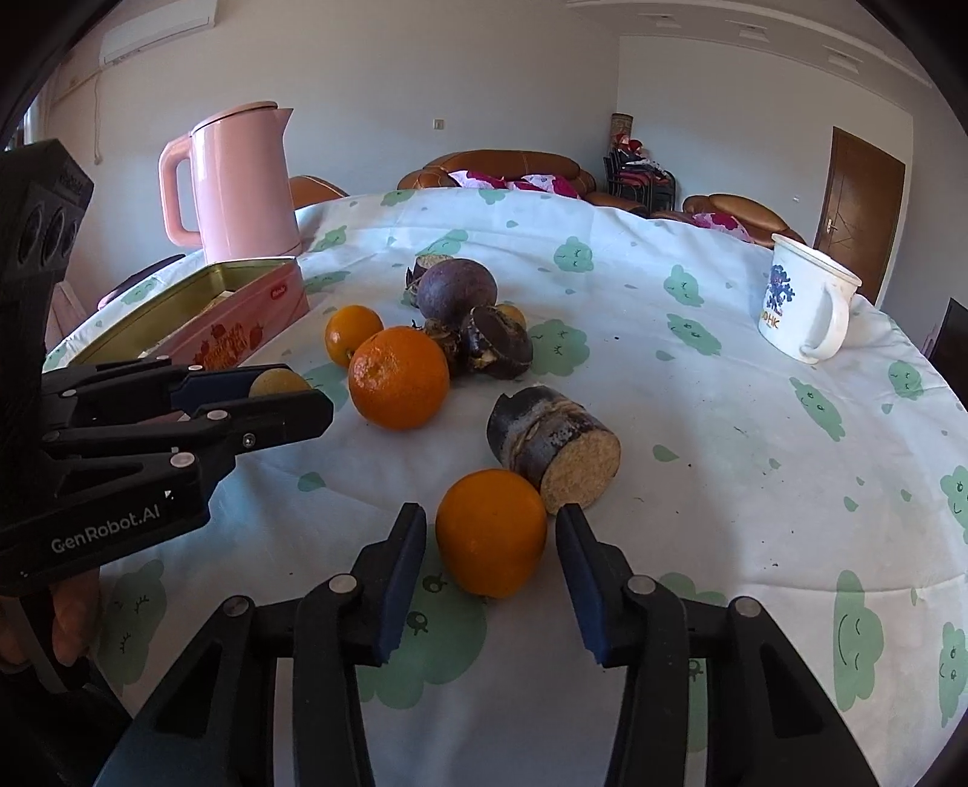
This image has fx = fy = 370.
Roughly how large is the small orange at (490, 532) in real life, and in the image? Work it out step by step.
Actual size ~ 3.3 cm
Opposite edges: (435, 521), (545, 543)
Apparent size = sqrt((545 - 435)**2 + (543 - 521)**2) = 112 px
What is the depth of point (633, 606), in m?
0.067
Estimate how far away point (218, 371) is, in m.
0.121
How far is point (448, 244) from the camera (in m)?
0.385
